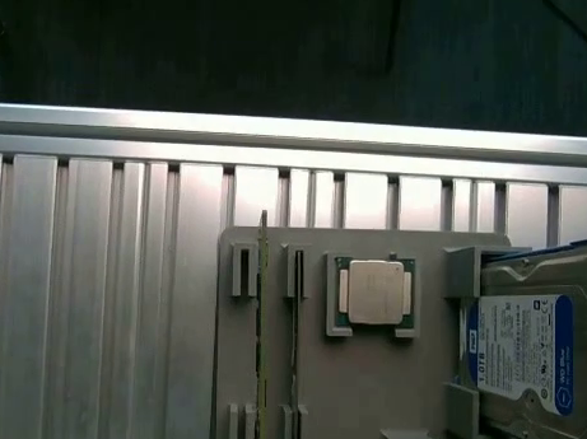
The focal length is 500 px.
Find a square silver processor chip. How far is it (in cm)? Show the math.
Pixel: (377, 288)
Endpoints: (378, 261), (378, 323)
Apparent size = 323 - 261 = 62 px
Real size ≈ 4.2 cm
Distance = focal length × real size / apparent size = 500 × 4.2 / 62 = 33.9 cm
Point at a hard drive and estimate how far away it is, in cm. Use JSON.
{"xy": [551, 339], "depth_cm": 25.0}
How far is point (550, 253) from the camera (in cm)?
25.5
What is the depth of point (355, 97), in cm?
123.0
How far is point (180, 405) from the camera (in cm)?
35.3
